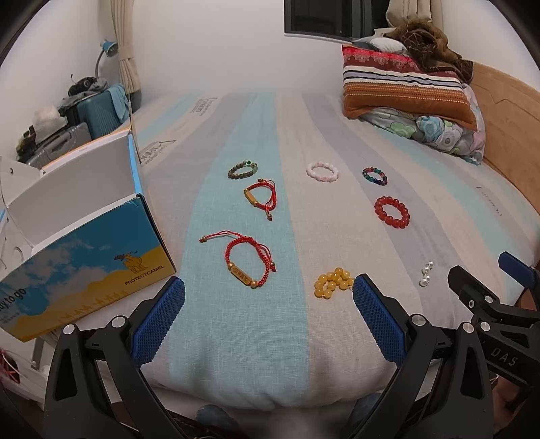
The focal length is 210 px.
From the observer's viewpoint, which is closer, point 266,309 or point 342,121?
point 266,309

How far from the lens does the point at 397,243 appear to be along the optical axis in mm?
265

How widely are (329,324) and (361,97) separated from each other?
935 mm

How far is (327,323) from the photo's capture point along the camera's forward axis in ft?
0.62

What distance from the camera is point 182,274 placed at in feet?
0.75

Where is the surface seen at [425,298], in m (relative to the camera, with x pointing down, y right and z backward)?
(0.097, 0.200, -0.196)

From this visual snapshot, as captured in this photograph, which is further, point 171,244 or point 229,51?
point 229,51

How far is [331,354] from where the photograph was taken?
165 millimetres

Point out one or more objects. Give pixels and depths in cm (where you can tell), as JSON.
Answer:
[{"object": "big red bead bracelet", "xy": [392, 212]}, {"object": "green-brown bead bracelet", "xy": [242, 171]}, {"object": "red cord bracelet", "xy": [247, 262]}, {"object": "folded quilt", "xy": [415, 101], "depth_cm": 60.5}, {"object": "pink bead bracelet", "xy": [322, 171]}, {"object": "wooden headboard", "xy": [506, 111]}]

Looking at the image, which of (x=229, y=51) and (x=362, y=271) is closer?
(x=362, y=271)

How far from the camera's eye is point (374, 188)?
369 mm

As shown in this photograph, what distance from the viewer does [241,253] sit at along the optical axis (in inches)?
10.00

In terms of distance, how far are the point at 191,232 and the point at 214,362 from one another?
17.7 cm

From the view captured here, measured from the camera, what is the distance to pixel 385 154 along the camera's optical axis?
1.748 ft

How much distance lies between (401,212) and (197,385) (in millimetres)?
393

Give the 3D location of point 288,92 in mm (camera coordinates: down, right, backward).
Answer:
(-787, 121, -1078)

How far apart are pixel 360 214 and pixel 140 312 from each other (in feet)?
1.05

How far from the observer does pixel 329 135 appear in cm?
63.2
